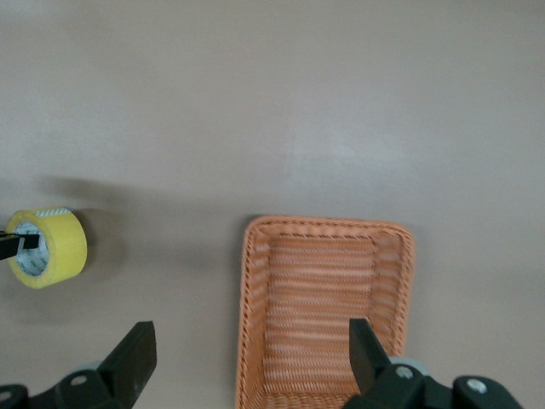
Report the 3D vector pointing from the gripper's fingertips to the tape. Axes: x right, y up, z backward. Units: inches.
[-11.6, -0.7, -11.7]

